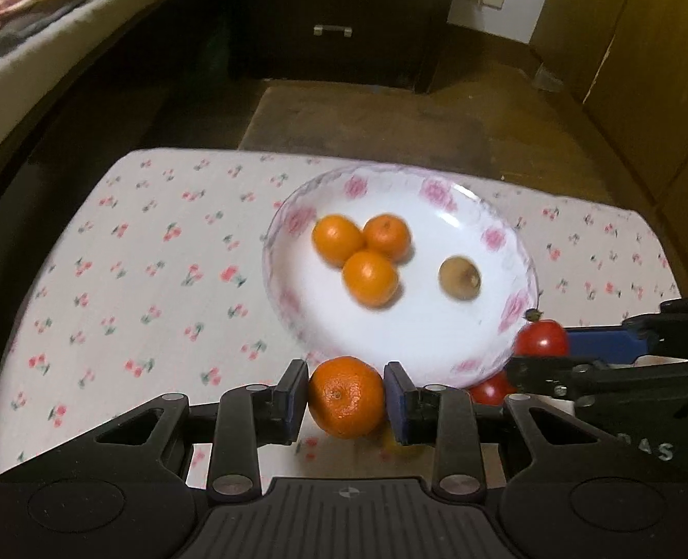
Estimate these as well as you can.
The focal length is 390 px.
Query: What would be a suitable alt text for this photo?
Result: A black gripper holds an orange fruit near a flowered plate of small fruits on a patterned tabletop.
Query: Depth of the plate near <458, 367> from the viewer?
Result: 219 millimetres.
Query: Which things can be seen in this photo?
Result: In view are a black gripper, orange citrus fruits, a small brownish round item, red tomatoes, a flowered plate, a table with a floral covering, and part of another black device with a blue part.
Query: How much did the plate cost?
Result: The photo can't show what the plate cost, so I can't tell.
